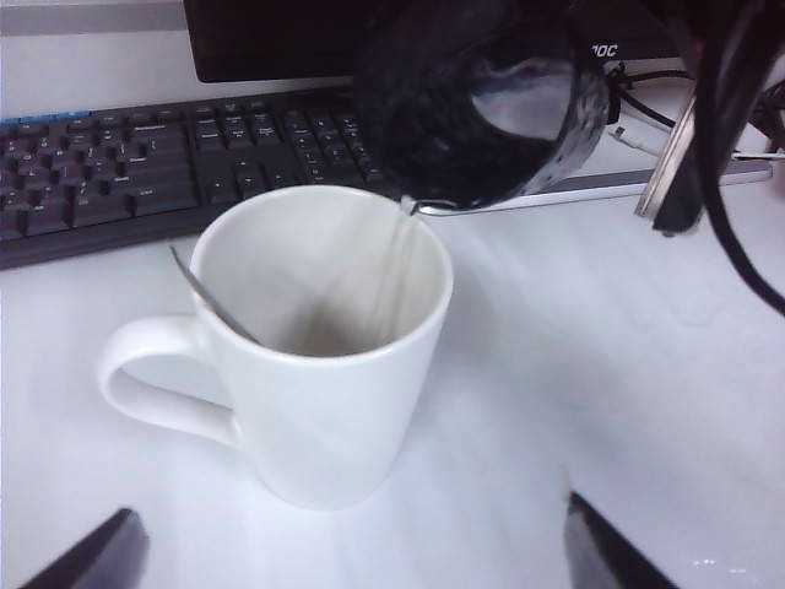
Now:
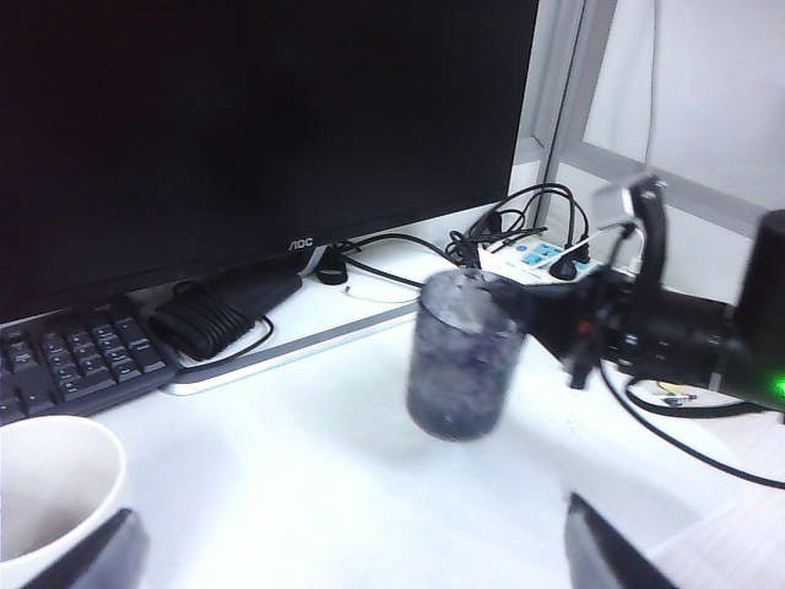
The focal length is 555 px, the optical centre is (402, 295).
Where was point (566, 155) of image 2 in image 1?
out of view
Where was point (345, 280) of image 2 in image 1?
[615, 120]
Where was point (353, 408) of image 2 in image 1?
[629, 277]
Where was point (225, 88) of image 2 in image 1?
out of view
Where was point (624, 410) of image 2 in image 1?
out of view
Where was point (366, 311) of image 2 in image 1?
[642, 163]
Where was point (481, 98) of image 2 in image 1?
out of view
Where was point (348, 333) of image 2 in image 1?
[623, 184]
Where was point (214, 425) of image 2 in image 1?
[461, 256]
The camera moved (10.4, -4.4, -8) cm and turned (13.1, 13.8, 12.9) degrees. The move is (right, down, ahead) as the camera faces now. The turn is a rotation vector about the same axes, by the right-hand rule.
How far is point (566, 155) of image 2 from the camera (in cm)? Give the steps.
Same point in image 1: out of view, so can't triangulate
Estimated depth ≈ 83.8 cm
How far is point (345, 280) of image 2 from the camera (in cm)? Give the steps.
Same point in image 1: (615, 120)
Lens distortion: small
Corrected for the turn = (615, 120) rotated by (-13.1, -13.8, -12.9) degrees = (440, 233)
Parallax in x = 440 - 345 = 95 px
Pixels from centre = 440 - 402 = 38 px
Depth = (focal length × move right - pixels from centre × move ahead) / parallax = (555 × 10.4 - 38 × (-8)) / 95 = (5772 - (-304)) / 95 = 6076 / 95 = 64.0 cm
